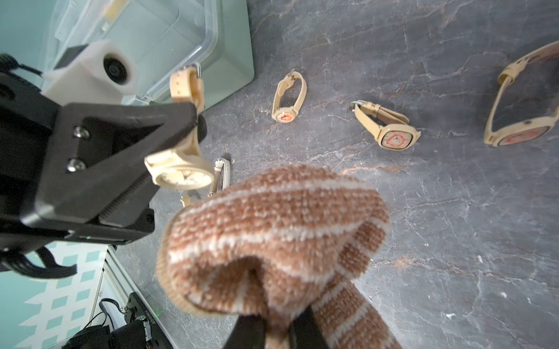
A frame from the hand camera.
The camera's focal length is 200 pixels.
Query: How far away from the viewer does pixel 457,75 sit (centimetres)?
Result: ~21.1 cm
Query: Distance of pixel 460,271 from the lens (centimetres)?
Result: ~19.3 cm
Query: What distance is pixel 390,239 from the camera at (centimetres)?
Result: ~22.6 cm
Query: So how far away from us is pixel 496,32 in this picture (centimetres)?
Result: ~19.8 cm
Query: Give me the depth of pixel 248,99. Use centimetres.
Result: ~36.6 cm
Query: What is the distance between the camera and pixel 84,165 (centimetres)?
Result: ~10.3 cm
